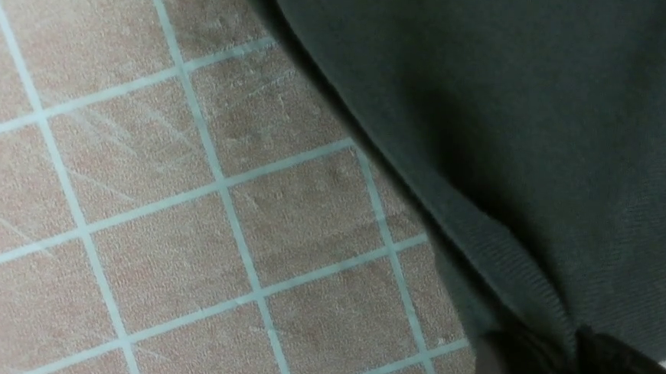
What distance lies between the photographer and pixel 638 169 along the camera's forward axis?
24.5 centimetres

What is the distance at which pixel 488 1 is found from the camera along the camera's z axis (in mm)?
240

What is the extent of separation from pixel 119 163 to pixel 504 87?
0.132 meters

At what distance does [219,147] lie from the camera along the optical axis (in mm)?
231

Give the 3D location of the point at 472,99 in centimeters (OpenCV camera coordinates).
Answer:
(4.7, -3.0, 23.9)

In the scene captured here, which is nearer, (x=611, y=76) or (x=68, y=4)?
(x=68, y=4)

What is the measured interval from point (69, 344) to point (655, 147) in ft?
0.688

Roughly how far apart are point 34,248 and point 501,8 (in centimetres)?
17.6

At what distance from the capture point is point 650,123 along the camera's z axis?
0.245 metres

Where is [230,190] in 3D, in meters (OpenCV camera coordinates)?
(-0.035, 0.001, 0.232)

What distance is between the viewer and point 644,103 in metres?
0.246

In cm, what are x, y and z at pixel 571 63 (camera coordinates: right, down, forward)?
(8.1, -4.2, 24.4)

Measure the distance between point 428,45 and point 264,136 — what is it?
0.063 meters

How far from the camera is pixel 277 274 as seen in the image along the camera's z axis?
0.236 metres

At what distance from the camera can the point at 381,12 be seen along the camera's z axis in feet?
0.778

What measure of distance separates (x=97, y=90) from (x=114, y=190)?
0.033m

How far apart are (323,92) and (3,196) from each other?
111 millimetres

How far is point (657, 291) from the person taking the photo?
243 millimetres

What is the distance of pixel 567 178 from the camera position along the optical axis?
242 mm
